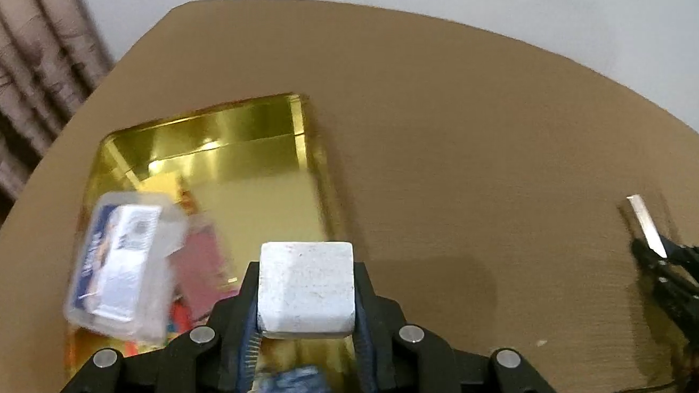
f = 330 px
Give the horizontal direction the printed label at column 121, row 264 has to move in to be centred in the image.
right
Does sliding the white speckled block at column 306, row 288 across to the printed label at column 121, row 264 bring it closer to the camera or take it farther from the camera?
farther
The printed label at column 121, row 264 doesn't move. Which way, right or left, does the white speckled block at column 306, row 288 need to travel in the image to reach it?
left
